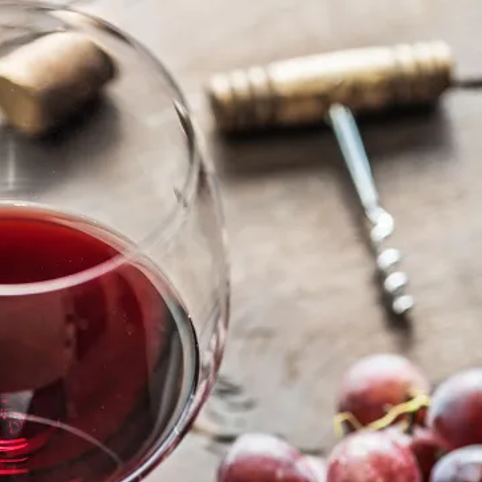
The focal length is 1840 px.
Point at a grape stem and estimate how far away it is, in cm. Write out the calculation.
Pixel: (386, 418)
Opposite edges: (334, 429), (427, 406)
Apparent size = sqrt((427 - 334)^2 + (429 - 406)^2) = 96 px
Physical size ≈ 3.0 cm
Depth = focal length * physical size / apparent size = 1840 * 3.0 / 96 = 57.5 cm
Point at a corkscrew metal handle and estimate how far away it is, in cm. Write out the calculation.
Pixel: (373, 208)
Opposite edges: (338, 104), (405, 313)
Apparent size = sqrt((405 - 338)^2 + (313 - 104)^2) = 219 px
Physical size ≈ 8.0 cm
Depth = focal length * physical size / apparent size = 1840 * 8.0 / 219 = 67.2 cm
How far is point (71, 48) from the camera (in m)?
0.536
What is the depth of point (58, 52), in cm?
53.6
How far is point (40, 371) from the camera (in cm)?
48.6
